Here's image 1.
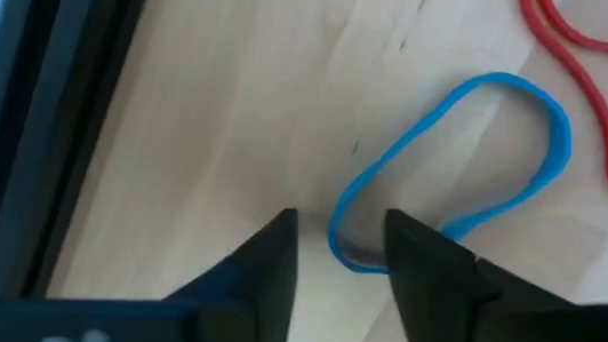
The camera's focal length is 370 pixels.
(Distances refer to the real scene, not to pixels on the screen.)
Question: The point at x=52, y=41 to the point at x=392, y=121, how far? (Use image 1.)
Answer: 8.9 cm

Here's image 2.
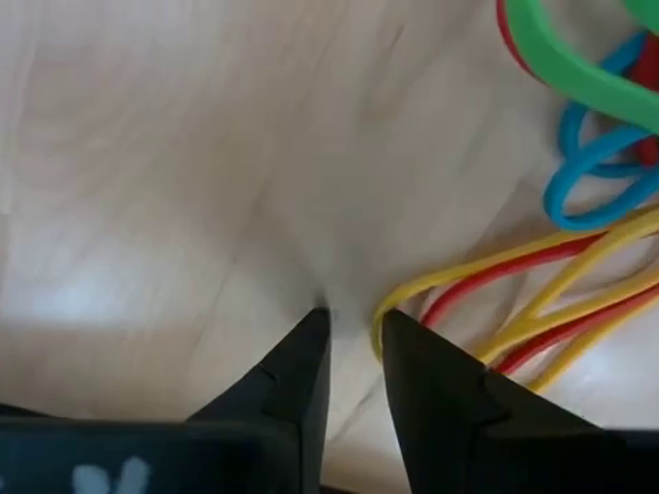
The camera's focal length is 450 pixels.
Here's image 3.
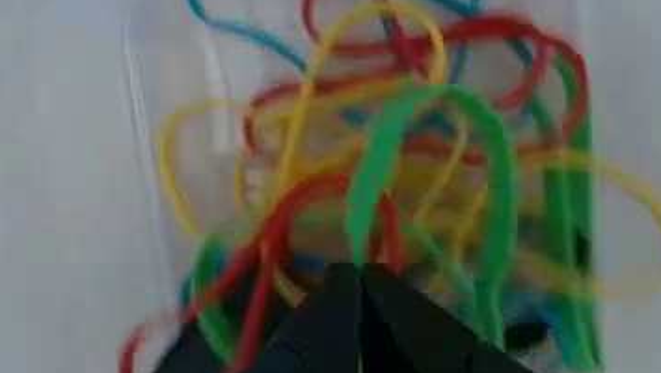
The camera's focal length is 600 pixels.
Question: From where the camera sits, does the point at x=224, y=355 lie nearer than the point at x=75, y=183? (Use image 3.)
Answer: Yep

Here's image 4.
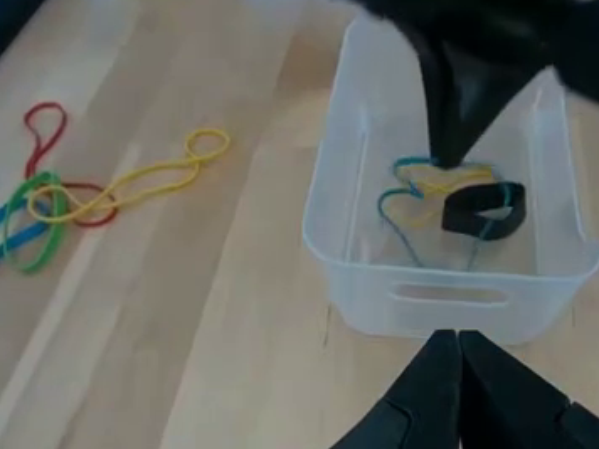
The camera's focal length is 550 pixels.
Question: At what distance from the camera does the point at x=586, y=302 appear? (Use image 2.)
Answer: 9.6 cm

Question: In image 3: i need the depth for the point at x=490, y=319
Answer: 13.3 cm

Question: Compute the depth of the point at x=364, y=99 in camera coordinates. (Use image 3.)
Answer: 14.9 cm

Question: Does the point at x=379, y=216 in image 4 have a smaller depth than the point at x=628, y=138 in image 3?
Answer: Nope

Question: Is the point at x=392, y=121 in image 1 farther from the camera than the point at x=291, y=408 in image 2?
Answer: Yep

